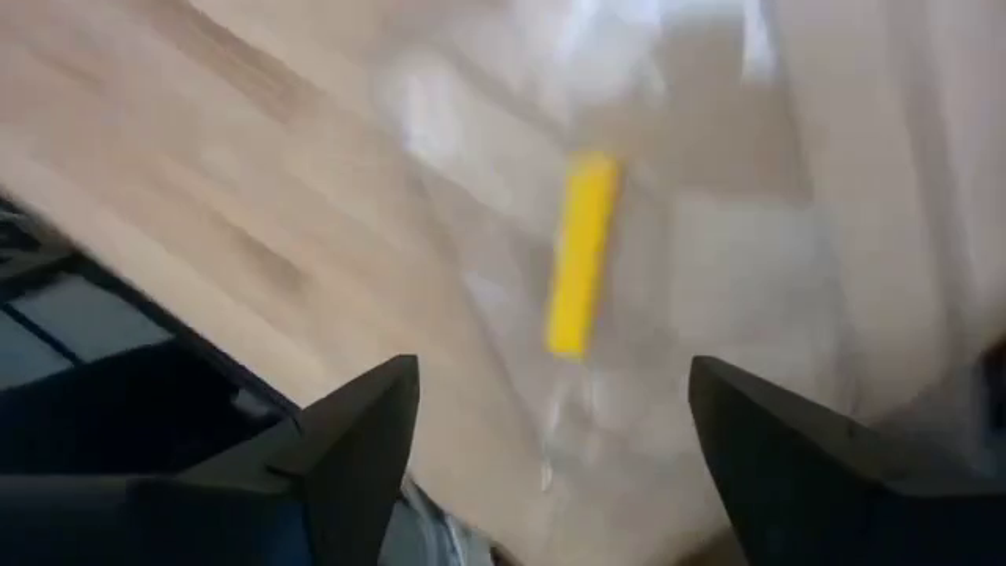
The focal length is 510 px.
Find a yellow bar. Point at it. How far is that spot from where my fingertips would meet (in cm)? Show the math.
Where the fingertips would meet: pixel (554, 373), depth ≈ 10.9 cm
Yellow bar: pixel (582, 250), depth ≈ 20.7 cm
Ahead = object depth - fingertip depth = 20.7 - 10.9 = 9.8 cm
Right of the fingertips ≈ 2.1 cm
Down from the fingertips ≈ -3.3 cm
Straight-line distance = sqrt(ahead^2 + right^2 + down^2) = sqrt(9.8^2 + 2.1^2 + (-3.3)^2) = 10.6 cm
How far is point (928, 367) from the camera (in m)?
0.186
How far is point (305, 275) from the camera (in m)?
0.268
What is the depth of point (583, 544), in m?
0.283
